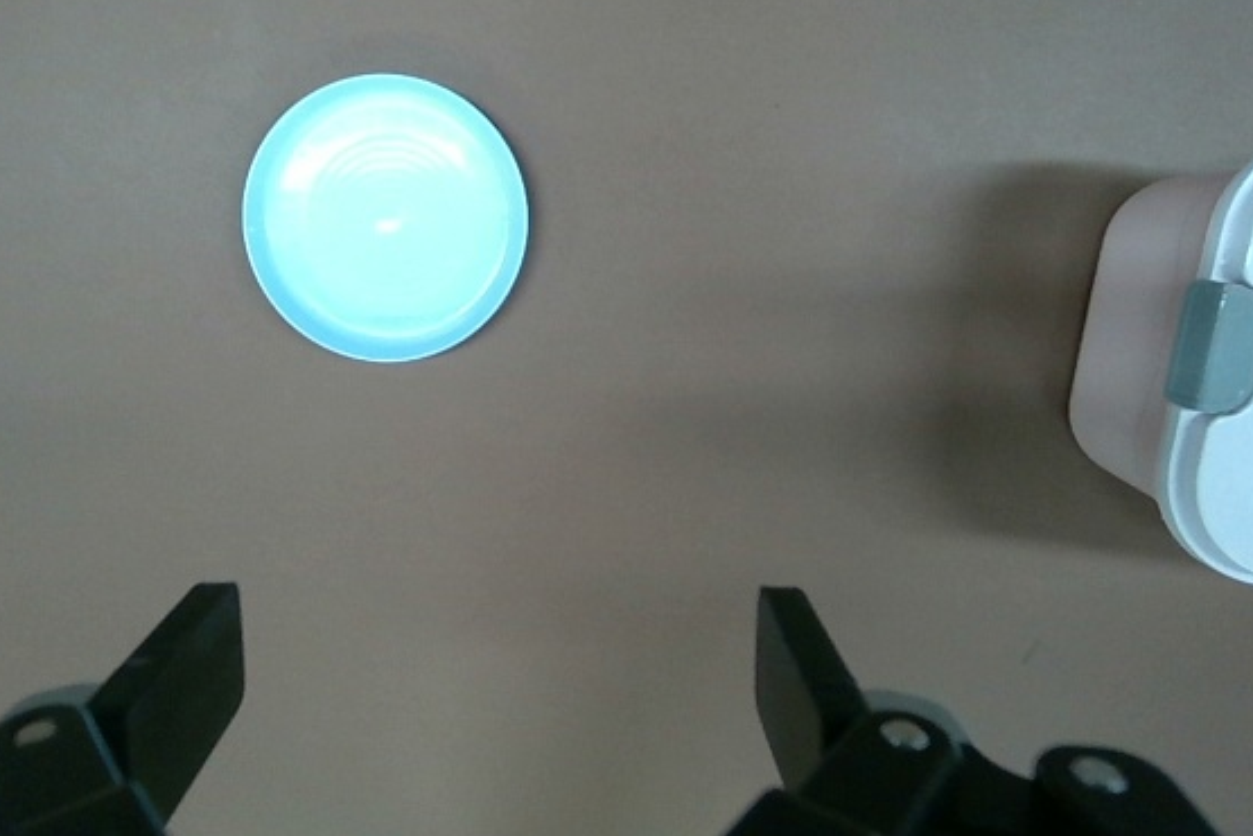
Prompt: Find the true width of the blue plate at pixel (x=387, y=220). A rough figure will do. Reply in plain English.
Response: The width across the blue plate at pixel (x=387, y=220) works out to 19 centimetres.

